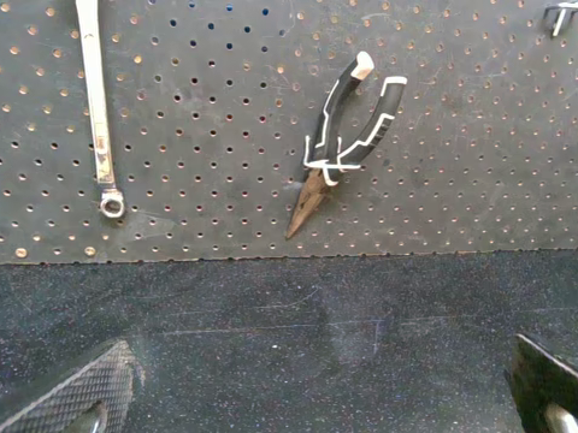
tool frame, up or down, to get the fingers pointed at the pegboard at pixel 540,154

down

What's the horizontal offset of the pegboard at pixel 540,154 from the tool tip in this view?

204 mm to the right

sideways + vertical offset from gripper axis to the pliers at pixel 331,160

2 mm to the right / 26 mm down

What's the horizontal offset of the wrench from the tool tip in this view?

172 mm to the left

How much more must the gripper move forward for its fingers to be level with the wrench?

201 mm

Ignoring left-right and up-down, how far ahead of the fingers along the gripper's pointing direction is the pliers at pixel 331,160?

235 mm

